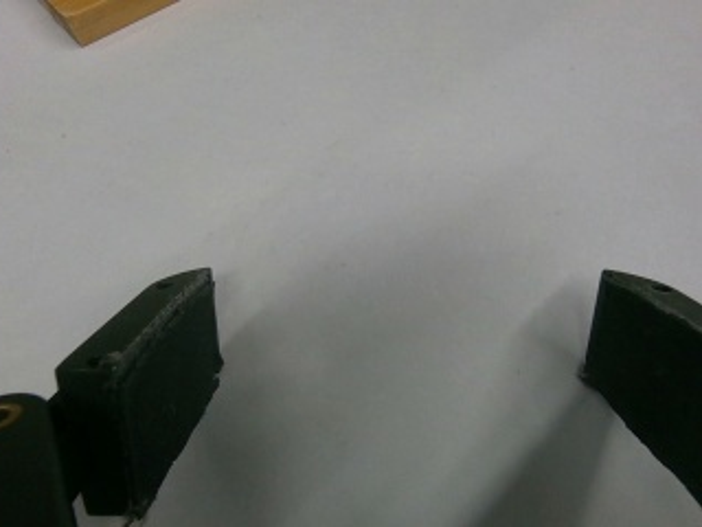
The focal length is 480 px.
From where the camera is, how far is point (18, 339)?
114 mm

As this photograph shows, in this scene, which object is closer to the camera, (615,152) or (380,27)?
(615,152)

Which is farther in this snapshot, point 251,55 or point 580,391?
point 251,55

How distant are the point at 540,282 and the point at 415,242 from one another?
3.3cm

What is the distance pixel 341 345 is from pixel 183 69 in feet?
0.339

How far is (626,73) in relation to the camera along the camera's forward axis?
148 mm

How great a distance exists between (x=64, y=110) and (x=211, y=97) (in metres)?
0.044

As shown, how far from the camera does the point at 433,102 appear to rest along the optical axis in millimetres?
144

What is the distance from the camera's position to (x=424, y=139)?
13.8 centimetres

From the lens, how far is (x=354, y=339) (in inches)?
4.42

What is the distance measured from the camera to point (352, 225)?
0.126 meters

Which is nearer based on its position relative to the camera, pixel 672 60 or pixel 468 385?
pixel 468 385

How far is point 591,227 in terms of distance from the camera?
124 mm

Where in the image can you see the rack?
(104, 12)

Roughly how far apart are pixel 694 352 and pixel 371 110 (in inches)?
4.17

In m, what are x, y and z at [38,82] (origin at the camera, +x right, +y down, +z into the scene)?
(-0.097, -0.056, 0.149)

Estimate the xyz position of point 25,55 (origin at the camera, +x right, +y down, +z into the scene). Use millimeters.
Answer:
(-104, -66, 154)

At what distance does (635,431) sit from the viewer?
0.077 m
